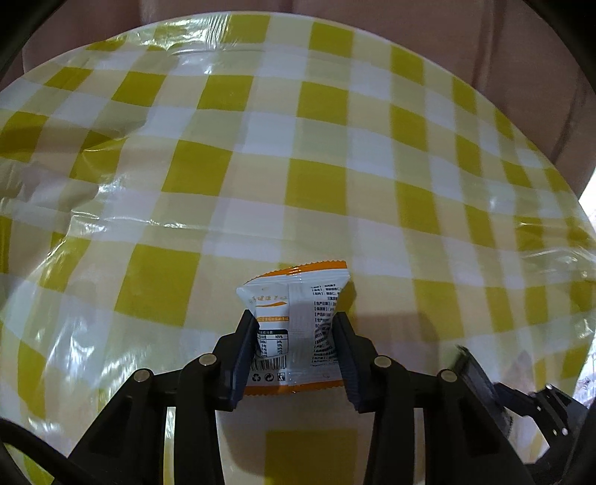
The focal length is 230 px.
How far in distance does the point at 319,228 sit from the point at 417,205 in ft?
0.389

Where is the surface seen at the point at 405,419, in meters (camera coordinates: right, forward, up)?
(0.031, 0.047, -0.045)

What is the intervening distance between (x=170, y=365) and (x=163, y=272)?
2.52 inches

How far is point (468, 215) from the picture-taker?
226 millimetres

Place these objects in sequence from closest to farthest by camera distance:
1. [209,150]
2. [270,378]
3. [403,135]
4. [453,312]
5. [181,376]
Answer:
[181,376]
[270,378]
[453,312]
[209,150]
[403,135]

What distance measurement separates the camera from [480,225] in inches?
8.88

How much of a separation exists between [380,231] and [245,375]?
0.537ft

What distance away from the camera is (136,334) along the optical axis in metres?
0.116

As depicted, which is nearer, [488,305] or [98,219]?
[98,219]

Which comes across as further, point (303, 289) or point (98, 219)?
point (98, 219)

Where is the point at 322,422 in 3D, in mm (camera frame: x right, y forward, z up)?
(16, 111, -98)

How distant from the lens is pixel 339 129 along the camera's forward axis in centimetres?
21.8

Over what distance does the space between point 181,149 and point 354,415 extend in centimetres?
25.8

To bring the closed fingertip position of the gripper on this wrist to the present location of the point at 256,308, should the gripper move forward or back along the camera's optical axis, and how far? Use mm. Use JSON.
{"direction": "back", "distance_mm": 21}

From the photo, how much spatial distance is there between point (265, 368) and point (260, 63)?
305mm

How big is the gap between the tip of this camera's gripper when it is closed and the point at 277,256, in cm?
5.1

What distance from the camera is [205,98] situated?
199 millimetres

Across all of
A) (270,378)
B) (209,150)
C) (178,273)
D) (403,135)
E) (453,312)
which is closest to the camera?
(270,378)

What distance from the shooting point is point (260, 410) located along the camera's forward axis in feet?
0.359

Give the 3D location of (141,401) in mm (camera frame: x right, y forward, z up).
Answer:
(-49, 51, -46)

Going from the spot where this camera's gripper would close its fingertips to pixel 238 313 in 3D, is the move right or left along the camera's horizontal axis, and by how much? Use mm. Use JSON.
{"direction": "left", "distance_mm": 34}

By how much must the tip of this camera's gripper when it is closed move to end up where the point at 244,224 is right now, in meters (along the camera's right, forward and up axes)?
(-0.038, 0.043, 0.060)

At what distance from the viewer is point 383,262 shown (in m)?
0.179

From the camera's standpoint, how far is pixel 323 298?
0.113m

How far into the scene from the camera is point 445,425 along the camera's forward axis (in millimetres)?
43

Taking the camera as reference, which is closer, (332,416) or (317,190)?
(332,416)

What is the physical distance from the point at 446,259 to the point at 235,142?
24.0cm
